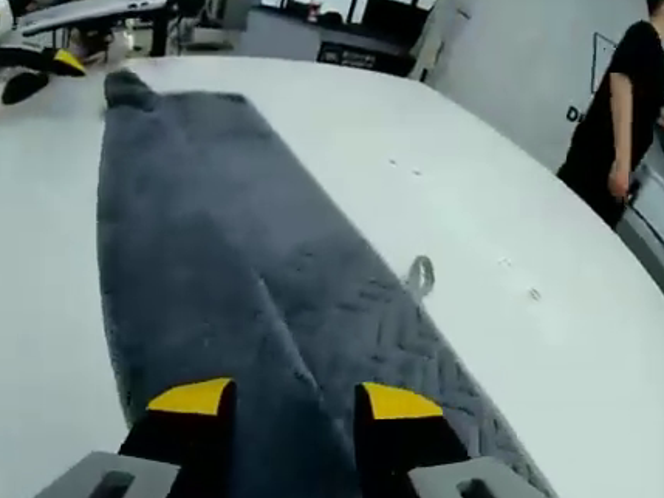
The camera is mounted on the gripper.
Q: Which lies at the greater depth: the spot at pixel (129, 314) or the spot at pixel (126, 197)?
A: The spot at pixel (126, 197).
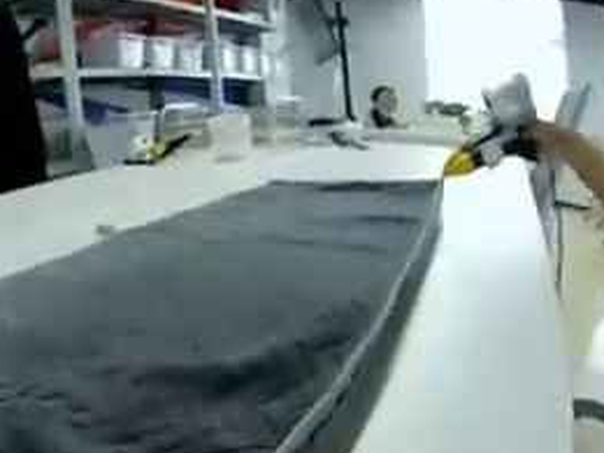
Q: Which lies at the greater depth: the spot at pixel (370, 221) or the spot at pixel (468, 126)?
A: The spot at pixel (468, 126).
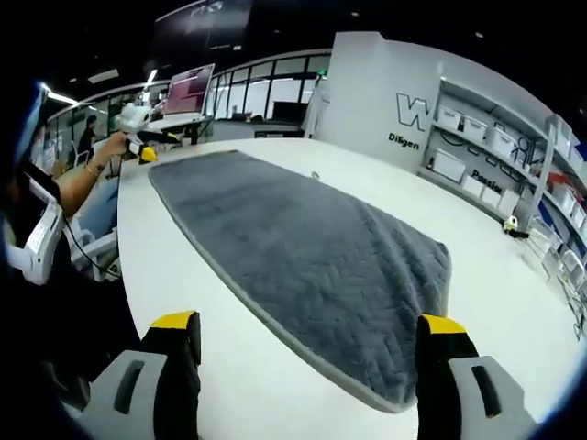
Q: Which lies at the greater depth: the spot at pixel (337, 256) or the spot at pixel (238, 198)?
A: The spot at pixel (238, 198).
